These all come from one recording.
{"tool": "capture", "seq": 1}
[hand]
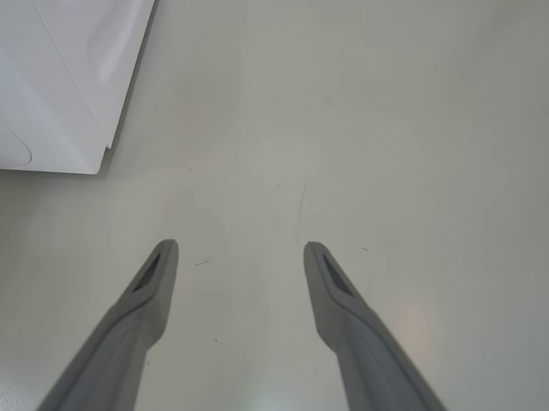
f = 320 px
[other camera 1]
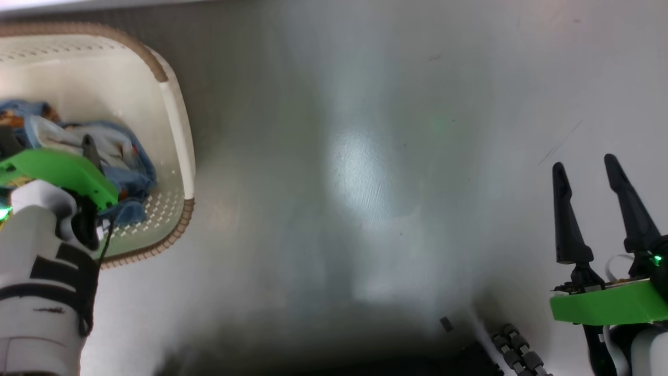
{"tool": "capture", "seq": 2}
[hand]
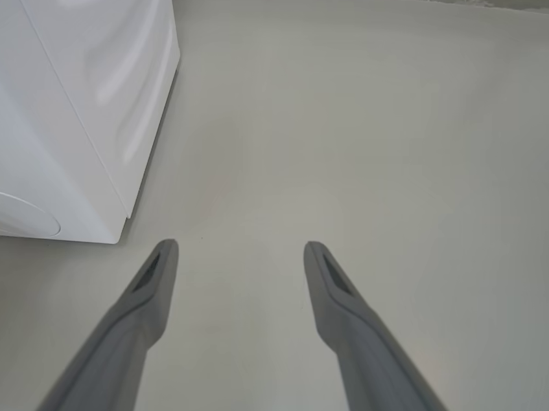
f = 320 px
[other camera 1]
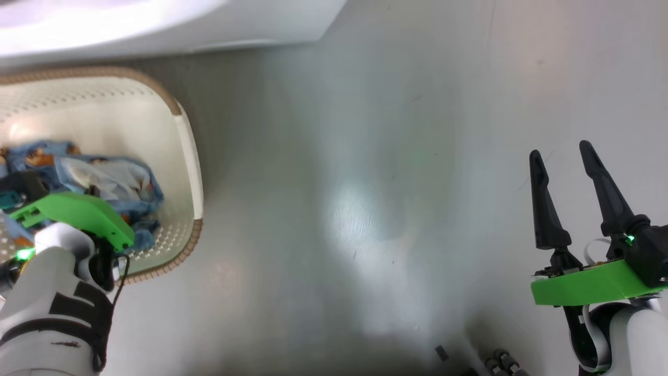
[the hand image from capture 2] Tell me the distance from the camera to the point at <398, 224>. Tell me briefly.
The camera is 412 millimetres from the point at <398, 224>.
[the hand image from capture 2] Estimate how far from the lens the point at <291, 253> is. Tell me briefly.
Roughly 381 millimetres.
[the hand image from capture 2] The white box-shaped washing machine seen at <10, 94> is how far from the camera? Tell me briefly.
I'd estimate 172 millimetres.
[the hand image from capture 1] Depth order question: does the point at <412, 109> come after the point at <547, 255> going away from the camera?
yes
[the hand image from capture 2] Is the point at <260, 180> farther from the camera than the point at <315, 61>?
no
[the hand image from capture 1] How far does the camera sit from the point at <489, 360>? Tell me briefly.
The point at <489, 360> sits about 294 millimetres away.
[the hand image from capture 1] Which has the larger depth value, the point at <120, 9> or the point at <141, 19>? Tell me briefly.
The point at <141, 19> is the farther one.
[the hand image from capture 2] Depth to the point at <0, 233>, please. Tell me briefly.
335 millimetres or so.
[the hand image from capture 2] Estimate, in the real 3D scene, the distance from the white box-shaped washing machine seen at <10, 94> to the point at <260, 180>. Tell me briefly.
301 millimetres or so.
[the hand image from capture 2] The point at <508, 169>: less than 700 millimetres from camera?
yes
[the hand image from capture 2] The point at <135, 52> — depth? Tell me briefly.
Estimated at 341 millimetres.
